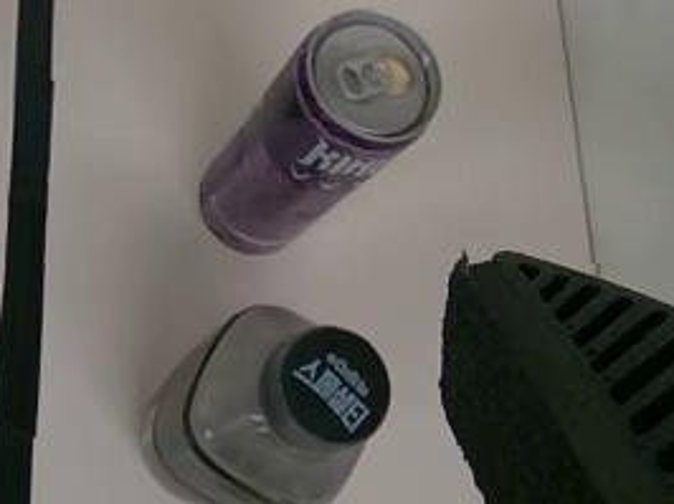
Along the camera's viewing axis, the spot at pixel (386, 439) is 504 mm out.
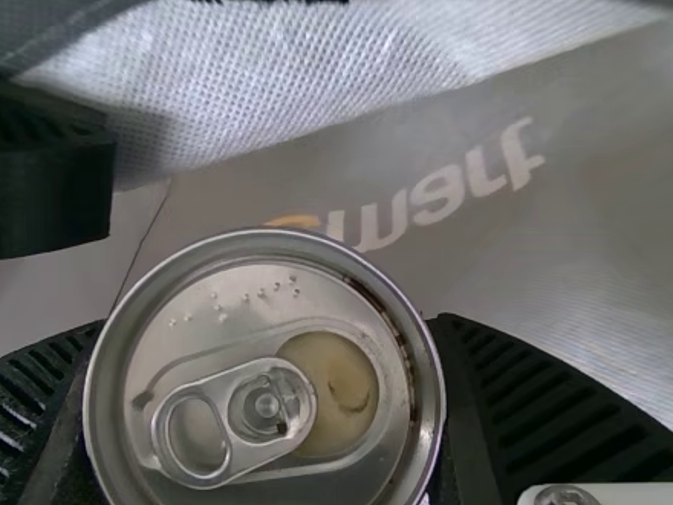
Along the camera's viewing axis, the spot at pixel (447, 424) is 86 mm out.
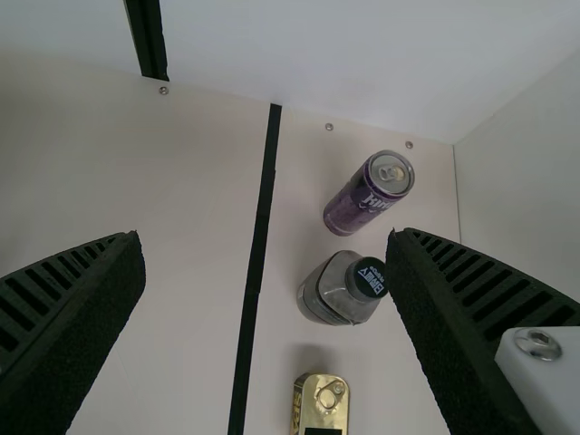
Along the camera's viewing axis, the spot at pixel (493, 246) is 492 mm out.
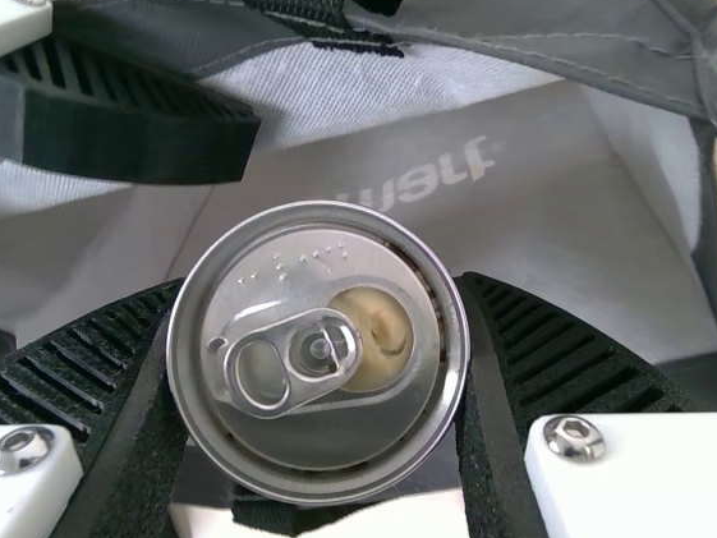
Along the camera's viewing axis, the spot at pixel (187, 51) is 141 mm out.
